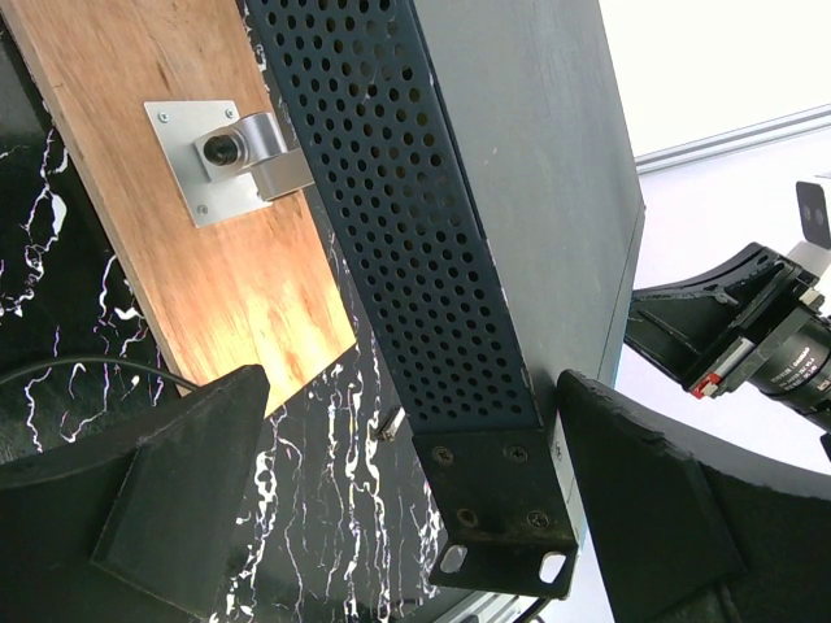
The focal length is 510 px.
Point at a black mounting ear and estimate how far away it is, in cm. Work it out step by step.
Pixel: (501, 500)
Endpoints: (487, 430), (507, 592)
Apparent size = √((507 − 487)² + (592 − 430)²) = 163 px
True size ≈ 4.5 cm
Distance = focal length × true size / apparent size = 510 × 4.5 / 163 = 14.1 cm
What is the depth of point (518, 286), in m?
0.138
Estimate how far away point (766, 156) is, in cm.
86.5
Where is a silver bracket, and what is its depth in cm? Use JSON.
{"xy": [221, 157], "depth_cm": 40.6}
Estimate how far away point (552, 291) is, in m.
0.165
